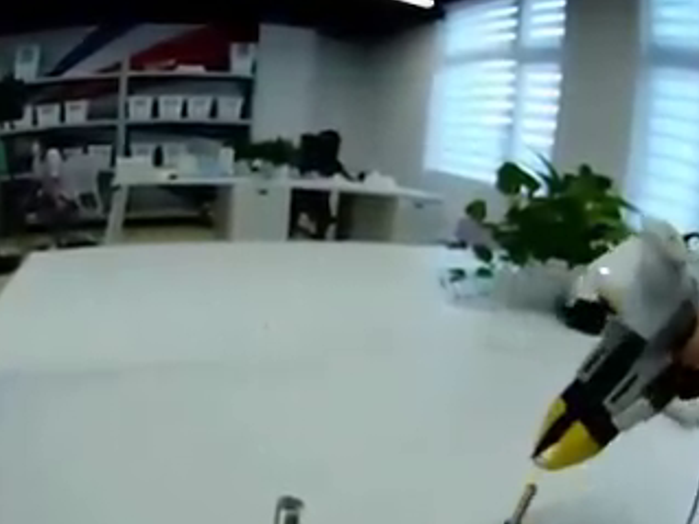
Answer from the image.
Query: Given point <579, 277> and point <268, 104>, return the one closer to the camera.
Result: Point <579, 277> is closer to the camera.
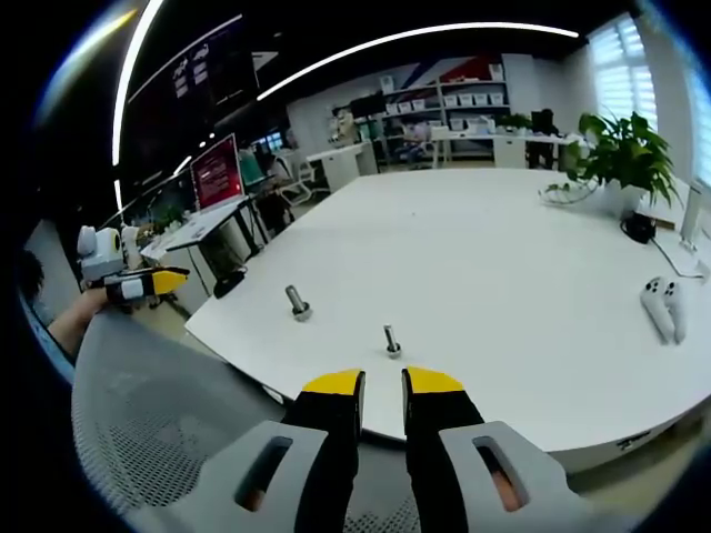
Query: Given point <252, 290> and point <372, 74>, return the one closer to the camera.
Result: Point <252, 290> is closer to the camera.
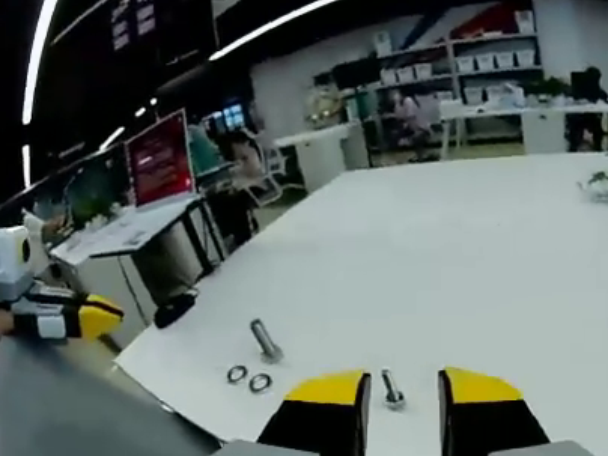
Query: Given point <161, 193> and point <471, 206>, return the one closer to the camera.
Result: Point <471, 206> is closer to the camera.
